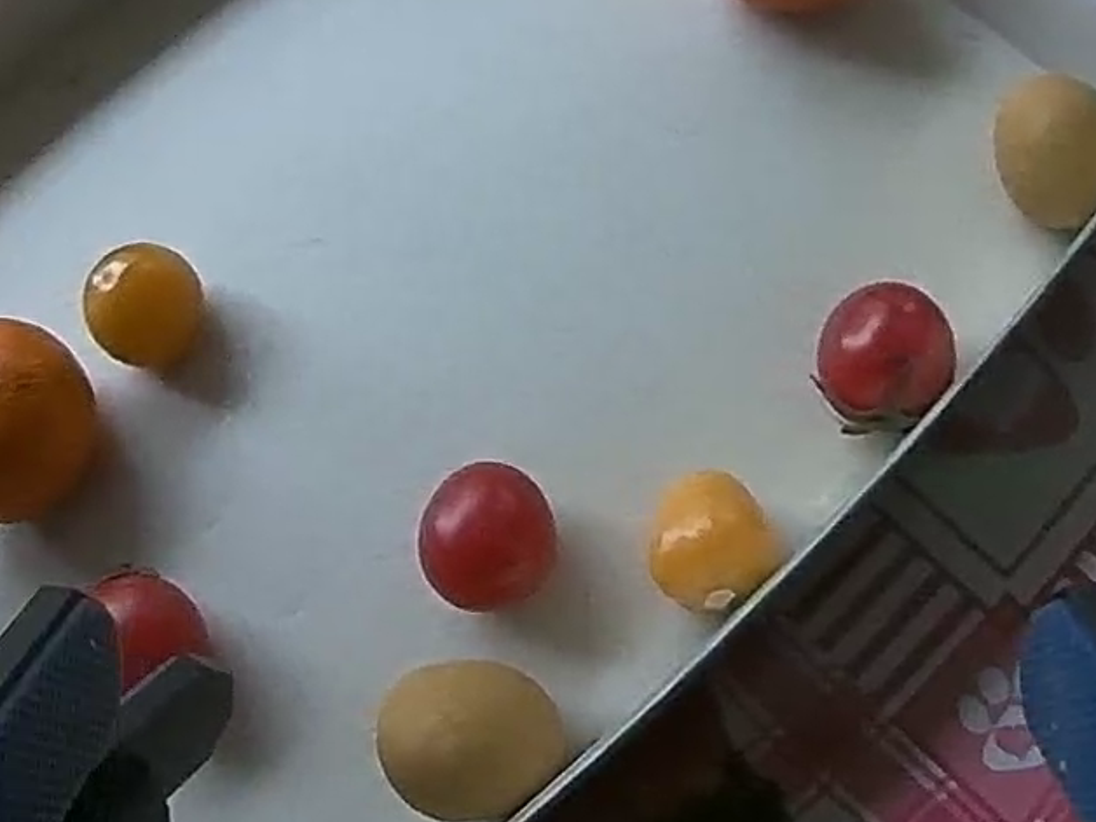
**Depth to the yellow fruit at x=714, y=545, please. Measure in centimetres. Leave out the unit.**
15.5

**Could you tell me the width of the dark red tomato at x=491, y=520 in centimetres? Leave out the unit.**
2.1

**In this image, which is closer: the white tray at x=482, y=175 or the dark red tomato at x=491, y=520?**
dark red tomato

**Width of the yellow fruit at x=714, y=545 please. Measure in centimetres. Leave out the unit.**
2.0

